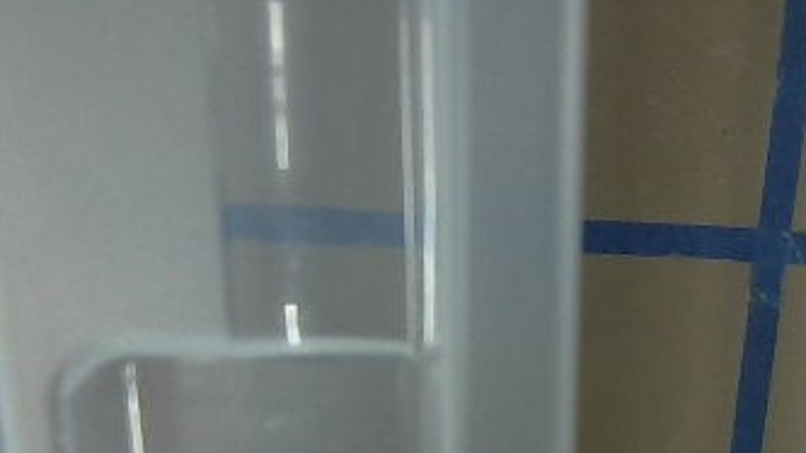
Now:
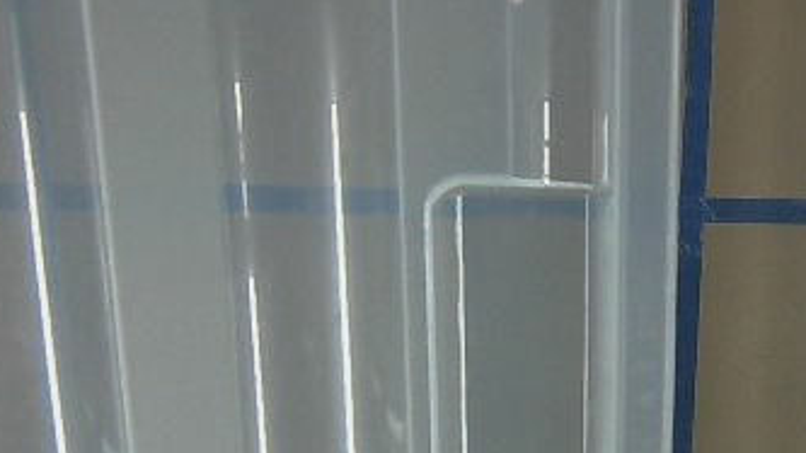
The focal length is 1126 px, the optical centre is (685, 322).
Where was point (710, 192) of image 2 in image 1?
[798, 224]
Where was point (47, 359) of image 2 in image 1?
out of view
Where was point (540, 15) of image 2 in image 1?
out of view
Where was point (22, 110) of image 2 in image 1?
out of view
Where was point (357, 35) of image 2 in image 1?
out of view
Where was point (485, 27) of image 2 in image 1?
out of view
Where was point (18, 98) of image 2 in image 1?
out of view
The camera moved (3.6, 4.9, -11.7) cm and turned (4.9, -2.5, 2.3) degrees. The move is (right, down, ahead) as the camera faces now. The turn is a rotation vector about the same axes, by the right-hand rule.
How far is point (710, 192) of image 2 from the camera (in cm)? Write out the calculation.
Same point in image 1: (798, 224)
Lens distortion: small
Without the rotation = (798, 224) rotated by (-4.9, 2.5, -2.3) degrees = (845, 315)
Disparity in x = 845 - 710 = 135 px
Pixels from centre = 845 - 685 = 160 px
Depth = (focal length * move right - pixels from centre * move ahead) / disparity = (1126 * 3.6 - 160 * (-11.7)) / 135 = (4053.6 - (-1872)) / 135 = 5925.6 / 135 = 43.9 cm
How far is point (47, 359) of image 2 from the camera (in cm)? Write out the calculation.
Same point in image 1: out of view, so can't triangulate
Depth by eye ≈ 42.5 cm
